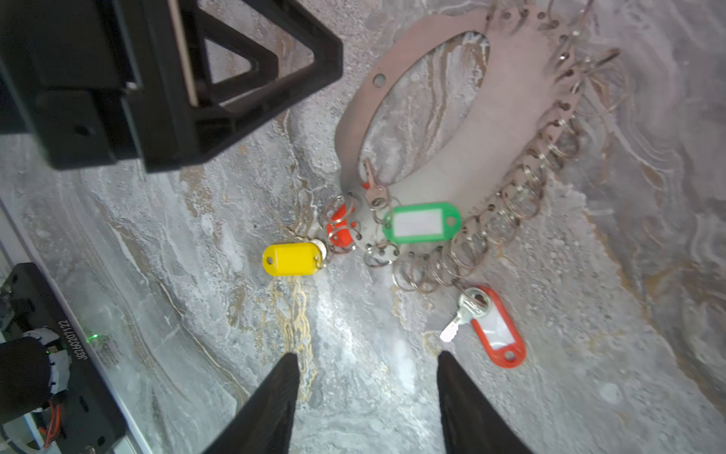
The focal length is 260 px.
Query: To drag the yellow tag at pixel (296,259) away from the green tag at pixel (424,223), should I pull it rightward in the picture?
1) yes 2) no
Result: 2
Query: In a mirrored copy of the camera image, which side of the yellow tag at pixel (296,259) would the green tag at pixel (424,223) appear on: left or right?
1) right 2) left
Result: 2
